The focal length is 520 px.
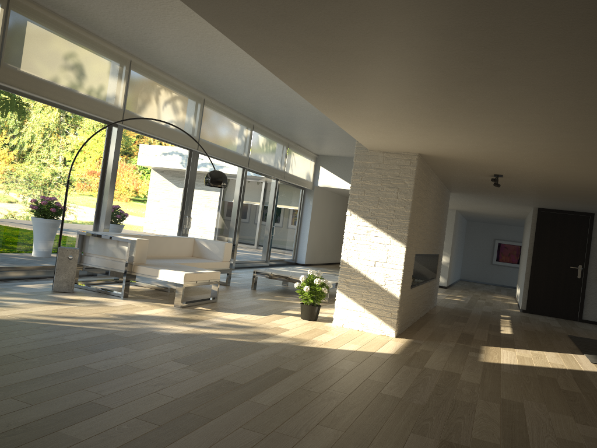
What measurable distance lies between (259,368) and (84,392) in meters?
1.24

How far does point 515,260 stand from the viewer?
16295 millimetres

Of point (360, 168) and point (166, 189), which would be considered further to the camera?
point (166, 189)

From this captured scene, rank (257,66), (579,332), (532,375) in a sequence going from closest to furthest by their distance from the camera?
(532,375)
(257,66)
(579,332)

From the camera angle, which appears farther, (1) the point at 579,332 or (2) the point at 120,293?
(1) the point at 579,332

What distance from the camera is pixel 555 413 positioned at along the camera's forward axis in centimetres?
346

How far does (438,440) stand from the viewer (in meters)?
2.71

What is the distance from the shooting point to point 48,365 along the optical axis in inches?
122

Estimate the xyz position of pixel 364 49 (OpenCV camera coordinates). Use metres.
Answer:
(0.34, -0.85, 2.63)

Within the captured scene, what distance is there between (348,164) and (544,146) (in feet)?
31.2

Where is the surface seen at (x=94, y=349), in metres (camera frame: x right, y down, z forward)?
(-1.40, 0.91, 3.55)

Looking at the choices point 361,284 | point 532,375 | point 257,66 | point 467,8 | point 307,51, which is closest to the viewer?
point 467,8

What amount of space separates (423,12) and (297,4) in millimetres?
529

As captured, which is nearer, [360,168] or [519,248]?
[360,168]

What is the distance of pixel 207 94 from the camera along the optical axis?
8775mm

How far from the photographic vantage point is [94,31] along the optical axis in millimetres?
6262

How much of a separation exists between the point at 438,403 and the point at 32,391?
2.39 m

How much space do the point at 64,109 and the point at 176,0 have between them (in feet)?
7.27

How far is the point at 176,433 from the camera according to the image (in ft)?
7.81

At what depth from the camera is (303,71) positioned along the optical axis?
3.14 metres

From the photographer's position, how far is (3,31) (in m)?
5.31

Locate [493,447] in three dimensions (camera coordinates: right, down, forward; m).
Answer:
(1.03, 1.21, 2.72)

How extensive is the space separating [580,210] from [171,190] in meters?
7.07
